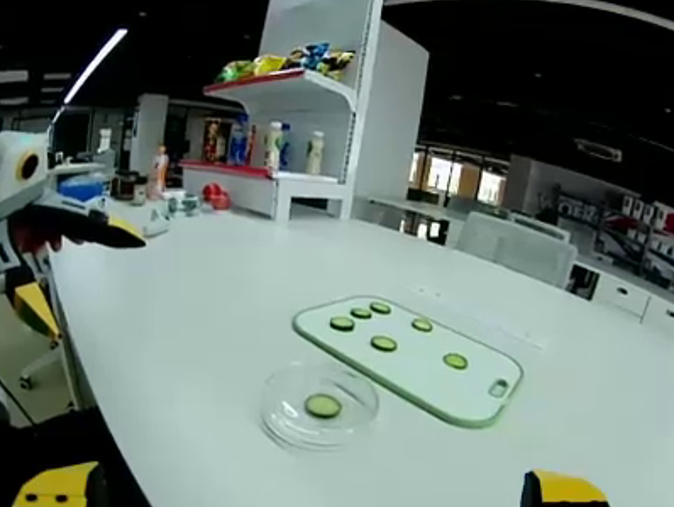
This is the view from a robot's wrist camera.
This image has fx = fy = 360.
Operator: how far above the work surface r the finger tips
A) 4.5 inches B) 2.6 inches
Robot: A) 4.5 inches
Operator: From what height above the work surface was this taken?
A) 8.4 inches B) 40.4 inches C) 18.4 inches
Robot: A) 8.4 inches
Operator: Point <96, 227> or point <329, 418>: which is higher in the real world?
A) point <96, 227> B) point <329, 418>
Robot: A) point <96, 227>
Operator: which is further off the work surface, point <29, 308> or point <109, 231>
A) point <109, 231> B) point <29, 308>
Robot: A) point <109, 231>
